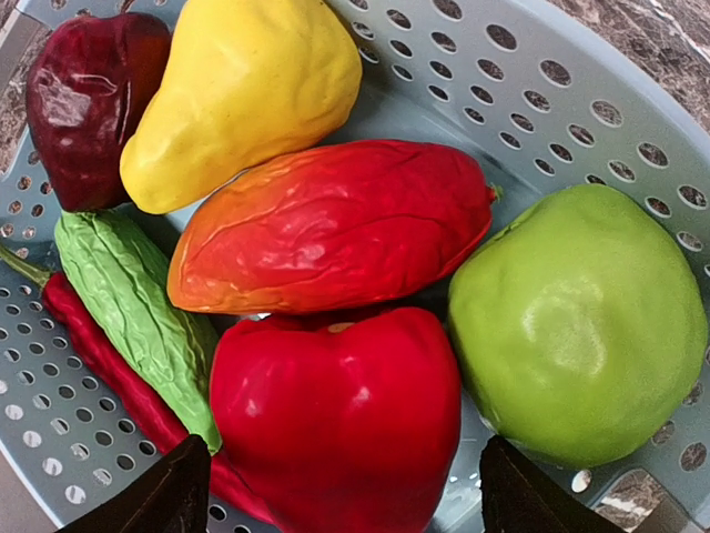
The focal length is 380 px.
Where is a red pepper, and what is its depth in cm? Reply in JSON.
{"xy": [332, 411], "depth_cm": 8.4}
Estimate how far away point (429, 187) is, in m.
0.101
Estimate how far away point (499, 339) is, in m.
0.079
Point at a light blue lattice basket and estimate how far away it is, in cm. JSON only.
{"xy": [577, 101], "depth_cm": 7.2}
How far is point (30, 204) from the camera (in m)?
0.147
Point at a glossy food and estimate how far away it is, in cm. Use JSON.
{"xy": [332, 221], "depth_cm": 9.9}
